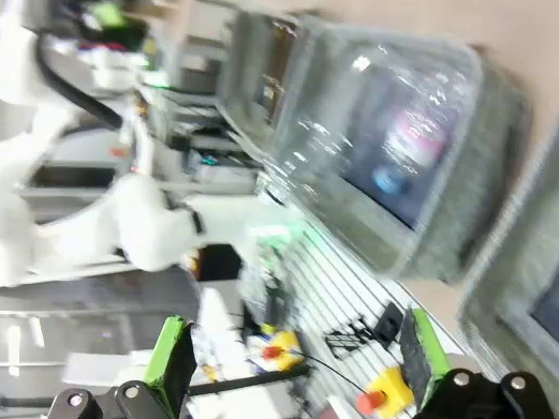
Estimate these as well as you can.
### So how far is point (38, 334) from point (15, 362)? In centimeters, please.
35.3 centimetres

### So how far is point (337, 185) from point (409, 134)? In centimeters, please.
17.5 centimetres

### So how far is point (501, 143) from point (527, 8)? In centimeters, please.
15.6 centimetres

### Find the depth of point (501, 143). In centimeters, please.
29.9 centimetres

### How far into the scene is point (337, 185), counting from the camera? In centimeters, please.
55.1 centimetres

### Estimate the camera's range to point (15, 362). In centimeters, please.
263.8 centimetres

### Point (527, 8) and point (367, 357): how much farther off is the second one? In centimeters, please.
39.5 centimetres

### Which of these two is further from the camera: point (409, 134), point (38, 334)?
point (38, 334)

